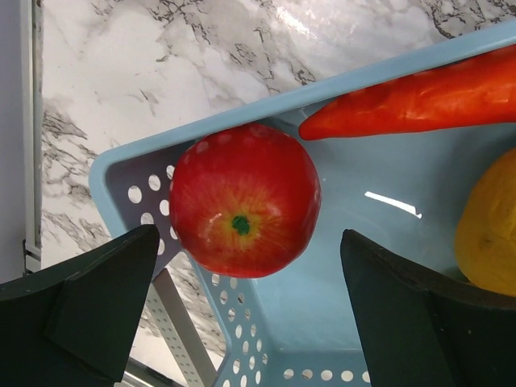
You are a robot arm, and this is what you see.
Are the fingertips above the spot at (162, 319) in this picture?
Yes.
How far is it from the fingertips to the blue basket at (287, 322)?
13.5 cm.
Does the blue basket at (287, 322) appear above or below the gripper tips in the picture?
Below.
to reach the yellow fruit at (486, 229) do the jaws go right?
Yes.
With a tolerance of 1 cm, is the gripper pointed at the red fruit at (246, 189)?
No.
